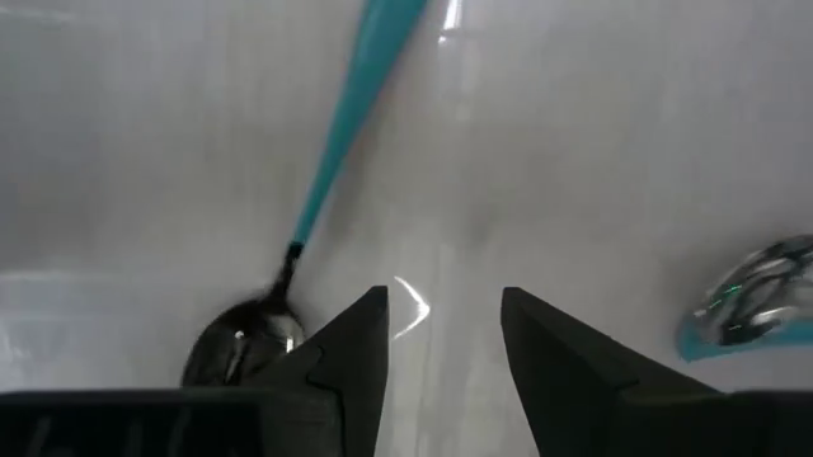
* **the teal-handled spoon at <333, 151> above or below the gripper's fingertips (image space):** above
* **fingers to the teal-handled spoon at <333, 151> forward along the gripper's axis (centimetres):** 2
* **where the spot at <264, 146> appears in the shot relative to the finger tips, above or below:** above
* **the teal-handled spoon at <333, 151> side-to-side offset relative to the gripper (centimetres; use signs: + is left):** 3
